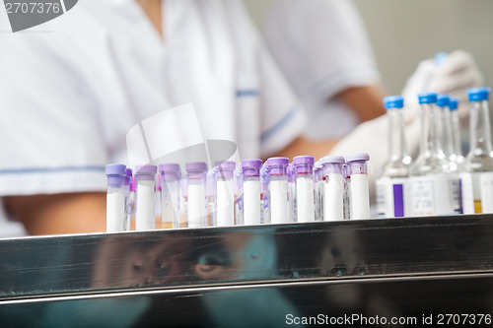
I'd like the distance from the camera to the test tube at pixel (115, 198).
About 69.3 cm

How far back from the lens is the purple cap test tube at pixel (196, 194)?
About 69.4 cm

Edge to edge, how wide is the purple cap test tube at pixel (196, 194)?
About 1.6 cm

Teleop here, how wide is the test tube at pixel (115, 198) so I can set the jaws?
About 1.6 cm

